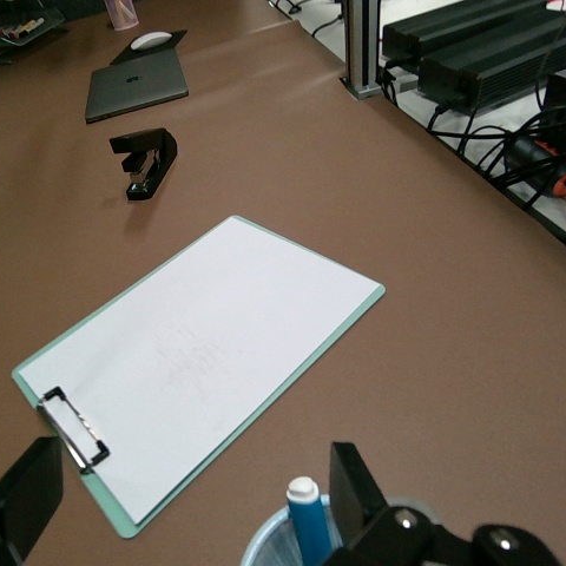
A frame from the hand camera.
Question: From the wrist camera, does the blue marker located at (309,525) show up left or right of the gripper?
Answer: right

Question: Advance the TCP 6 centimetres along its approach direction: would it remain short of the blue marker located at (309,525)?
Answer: no

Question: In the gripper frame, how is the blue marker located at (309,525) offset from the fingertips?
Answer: 4.7 centimetres to the right / 5.3 centimetres down / 3.4 centimetres forward

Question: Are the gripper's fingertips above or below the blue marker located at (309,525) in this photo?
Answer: above

